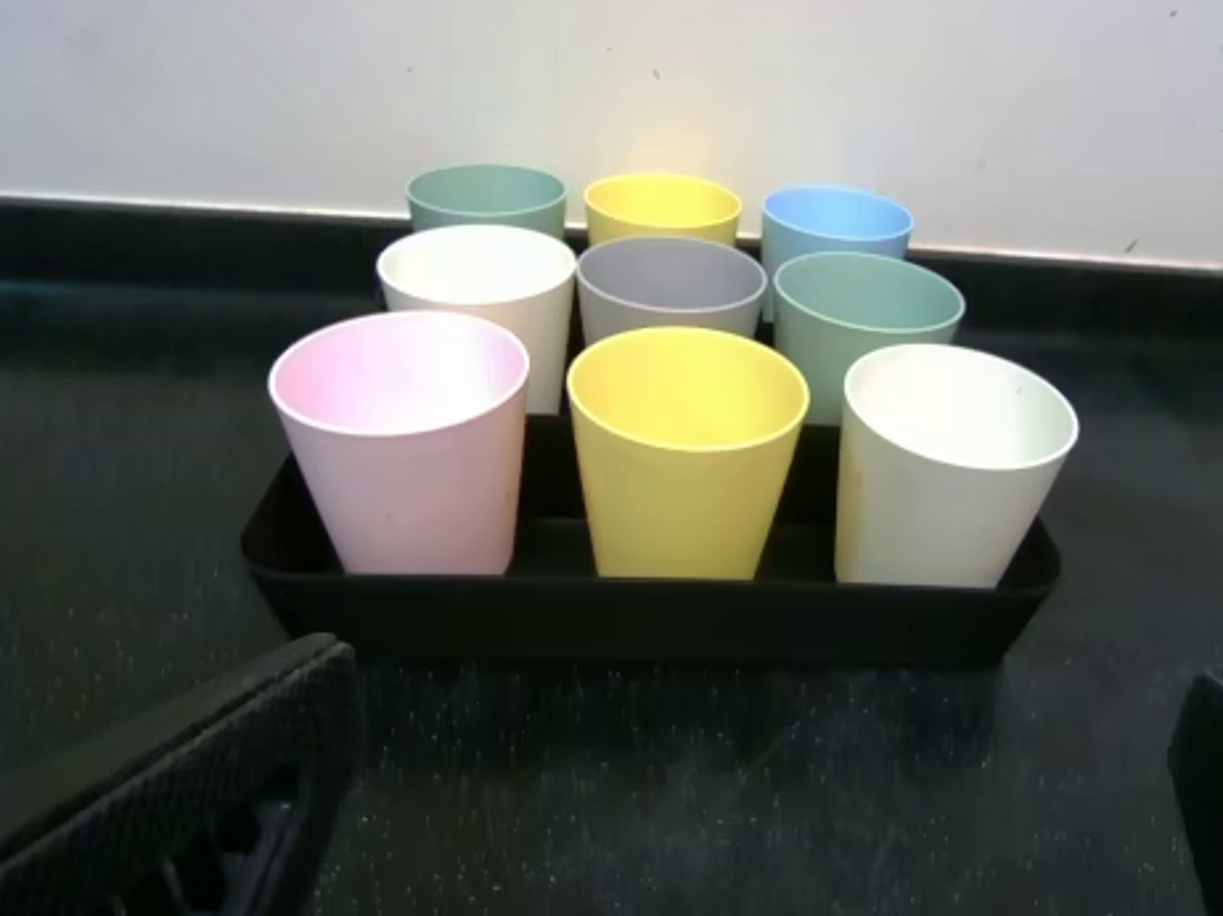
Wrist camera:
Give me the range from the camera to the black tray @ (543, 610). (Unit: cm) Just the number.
26.4
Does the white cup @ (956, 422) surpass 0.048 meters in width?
yes
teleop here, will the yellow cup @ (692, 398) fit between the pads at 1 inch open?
no
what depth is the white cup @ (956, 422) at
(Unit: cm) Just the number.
30.7
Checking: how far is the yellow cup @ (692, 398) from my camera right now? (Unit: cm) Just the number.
30.0
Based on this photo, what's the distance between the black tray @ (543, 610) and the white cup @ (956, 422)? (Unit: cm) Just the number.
15.6
